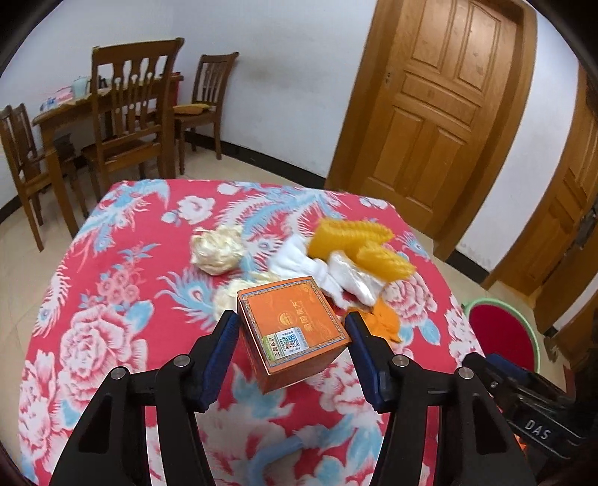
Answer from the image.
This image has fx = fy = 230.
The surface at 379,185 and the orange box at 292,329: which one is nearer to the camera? the orange box at 292,329
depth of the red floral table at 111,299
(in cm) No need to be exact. 19 cm
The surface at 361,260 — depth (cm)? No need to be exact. 24 cm
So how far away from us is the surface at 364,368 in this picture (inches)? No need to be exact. 3 in
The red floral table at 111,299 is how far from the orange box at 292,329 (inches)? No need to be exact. 8 in
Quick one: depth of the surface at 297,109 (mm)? 1330 mm
